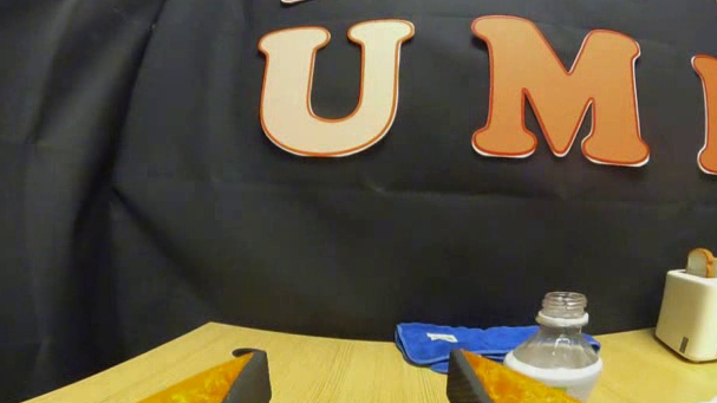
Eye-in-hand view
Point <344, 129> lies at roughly 706 mm from the camera.
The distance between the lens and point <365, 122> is 700 mm.
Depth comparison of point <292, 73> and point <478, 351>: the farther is point <292, 73>.
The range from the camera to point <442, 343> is 598 mm.
